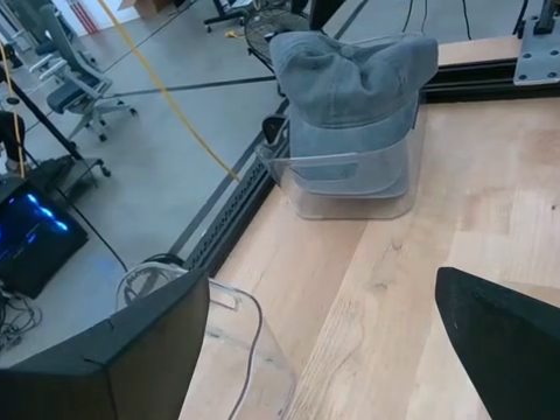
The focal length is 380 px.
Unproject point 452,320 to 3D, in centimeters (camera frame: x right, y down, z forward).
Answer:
(4.4, 2.9, 9.7)

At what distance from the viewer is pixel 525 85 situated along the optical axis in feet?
1.572

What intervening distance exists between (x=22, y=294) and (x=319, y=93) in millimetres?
2178

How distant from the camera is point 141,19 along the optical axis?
5.786 meters

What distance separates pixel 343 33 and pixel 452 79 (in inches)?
106.34

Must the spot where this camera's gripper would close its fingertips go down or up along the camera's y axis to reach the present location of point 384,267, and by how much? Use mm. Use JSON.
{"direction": "down", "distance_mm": 39}

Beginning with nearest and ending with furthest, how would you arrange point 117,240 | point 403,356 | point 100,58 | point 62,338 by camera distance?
point 403,356
point 62,338
point 117,240
point 100,58

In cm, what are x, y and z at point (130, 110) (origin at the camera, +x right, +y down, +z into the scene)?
(-137.6, -91.5, 347.2)

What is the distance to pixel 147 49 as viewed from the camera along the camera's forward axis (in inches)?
189.81

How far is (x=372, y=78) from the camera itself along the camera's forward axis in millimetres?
396

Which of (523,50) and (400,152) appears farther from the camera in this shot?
(523,50)

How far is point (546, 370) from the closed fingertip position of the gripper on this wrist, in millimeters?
57

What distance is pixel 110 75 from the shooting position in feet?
15.133

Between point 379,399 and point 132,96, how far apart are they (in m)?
4.048

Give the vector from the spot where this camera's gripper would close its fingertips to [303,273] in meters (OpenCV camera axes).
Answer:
(0.015, 0.050, 0.306)

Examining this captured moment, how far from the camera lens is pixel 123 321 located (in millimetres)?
74

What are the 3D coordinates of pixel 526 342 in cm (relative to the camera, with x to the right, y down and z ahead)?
(4.7, 2.5, 7.1)

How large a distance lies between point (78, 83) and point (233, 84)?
4.103 ft

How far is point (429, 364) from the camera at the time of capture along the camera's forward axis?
0.993 ft

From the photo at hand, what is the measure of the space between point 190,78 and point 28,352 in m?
2.641

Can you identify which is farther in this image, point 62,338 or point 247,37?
point 247,37

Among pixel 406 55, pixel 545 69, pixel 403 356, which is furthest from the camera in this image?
pixel 545 69

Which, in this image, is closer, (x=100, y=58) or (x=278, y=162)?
(x=278, y=162)

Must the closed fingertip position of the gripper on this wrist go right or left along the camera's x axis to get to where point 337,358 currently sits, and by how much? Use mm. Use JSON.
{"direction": "right", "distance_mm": 40}

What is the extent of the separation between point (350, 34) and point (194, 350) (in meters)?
3.182

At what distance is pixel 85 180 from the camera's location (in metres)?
2.693

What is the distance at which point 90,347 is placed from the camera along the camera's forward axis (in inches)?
2.50
